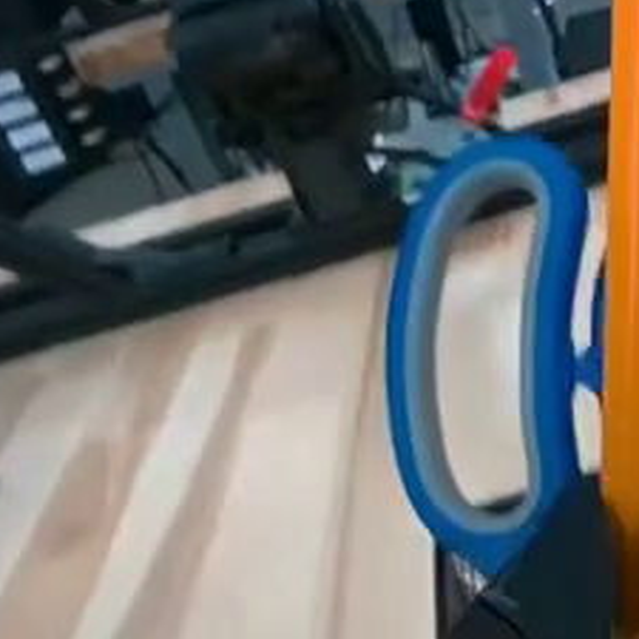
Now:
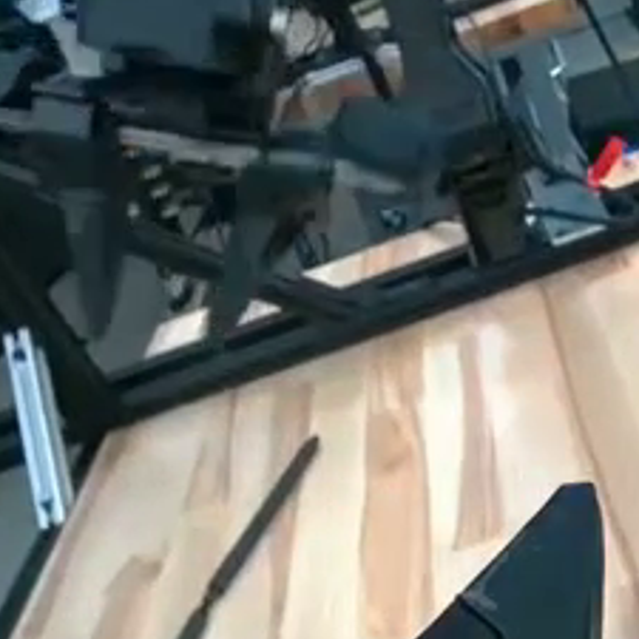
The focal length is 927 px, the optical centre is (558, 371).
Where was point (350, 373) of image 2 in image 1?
[94, 371]
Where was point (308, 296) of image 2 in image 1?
[56, 260]
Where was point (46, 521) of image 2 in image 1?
out of view
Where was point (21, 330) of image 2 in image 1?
out of view
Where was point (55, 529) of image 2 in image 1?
out of view
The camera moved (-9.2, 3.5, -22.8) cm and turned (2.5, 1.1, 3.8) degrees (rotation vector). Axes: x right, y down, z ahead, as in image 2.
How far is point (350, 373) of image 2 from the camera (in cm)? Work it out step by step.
Match in image 1: (94, 371)
Lens distortion: small
With the camera's turn undone = (94, 371) rotated by (-2.5, -1.1, -3.8) degrees = (73, 443)
Parallax in x = 73 - 350 = -277 px
Pixels from centre = 73 - 558 = -485 px
Depth = (focal length * move right - pixels from centre * move ahead) / parallax = (927 * (-9.2) - (-485) * (-22.8)) / (-277) = (-8528.4 - 11058) / (-277) = -19586.4 / (-277) = 70.7 cm
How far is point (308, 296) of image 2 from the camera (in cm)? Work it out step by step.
Match in image 1: (56, 260)
Lens distortion: small
With the camera's turn undone = (56, 260) rotated by (-2.5, -1.1, -3.8) degrees = (30, 334)
Parallax in x = 30 - 308 = -278 px
Pixels from centre = 30 - 558 = -528 px
Depth = (focal length * move right - pixels from centre * move ahead) / parallax = (927 * (-9.2) - (-528) * (-22.8)) / (-278) = (-8528.4 - 12038.4) / (-278) = -20566.8 / (-278) = 74.0 cm
